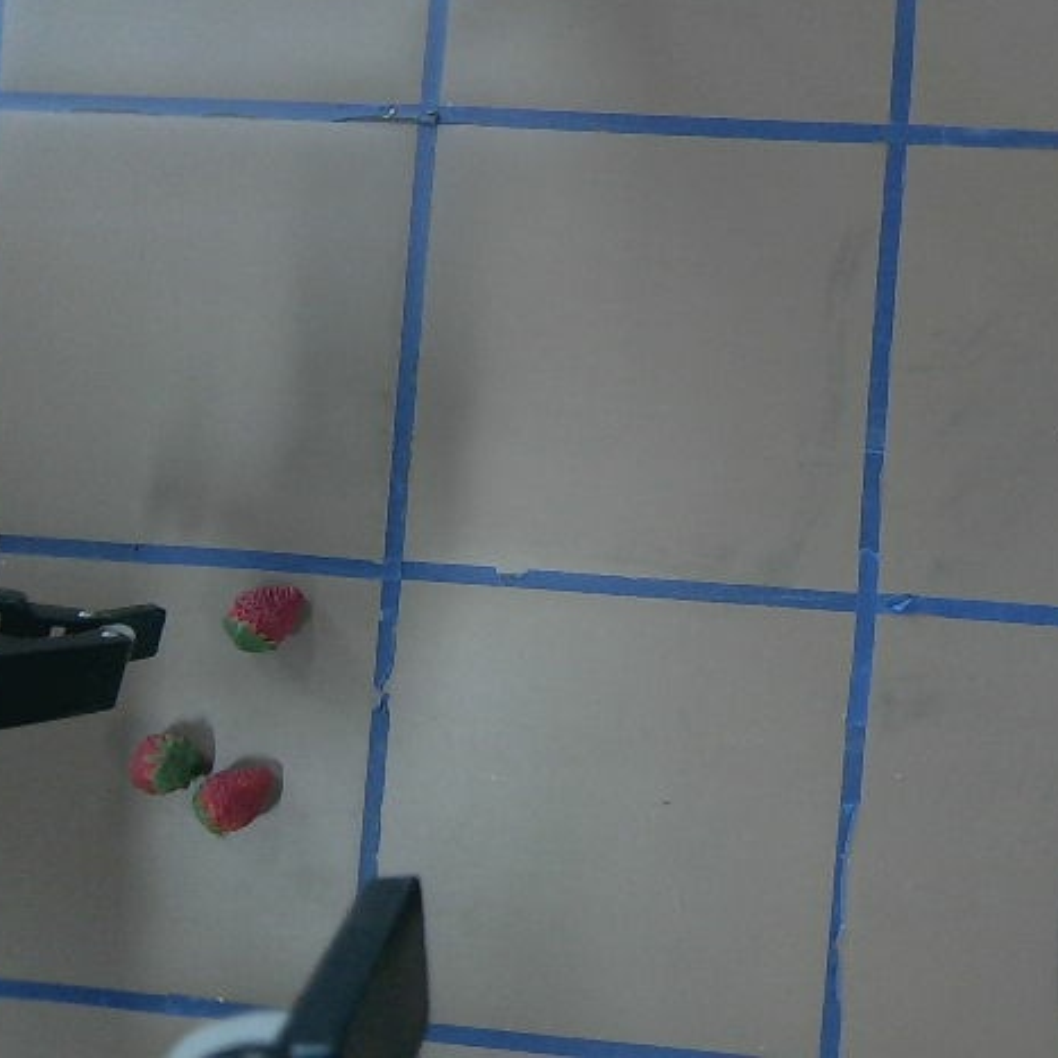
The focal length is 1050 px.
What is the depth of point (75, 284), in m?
0.556
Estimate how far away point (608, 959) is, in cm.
53.6
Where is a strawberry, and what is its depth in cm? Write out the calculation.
Pixel: (263, 615)
Opposite edges: (237, 641), (291, 587)
Apparent size = √((291 − 237)² + (641 − 587)²) = 76 px
Real size ≈ 3.7 cm
Distance = focal length × real size ÷ apparent size = 1050 × 3.7 ÷ 76 = 51.1 cm
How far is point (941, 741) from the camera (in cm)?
52.7
